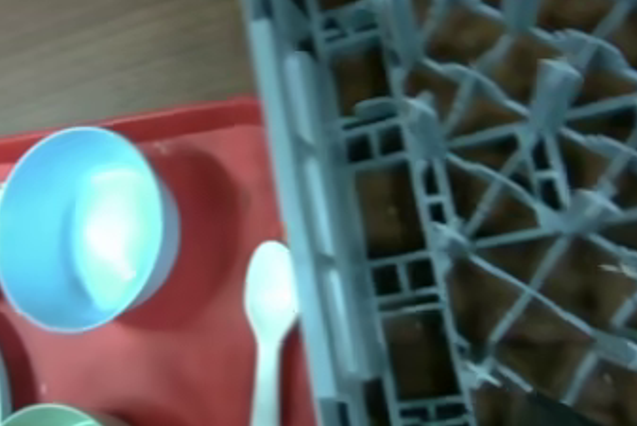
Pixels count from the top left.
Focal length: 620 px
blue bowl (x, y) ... <84, 228>
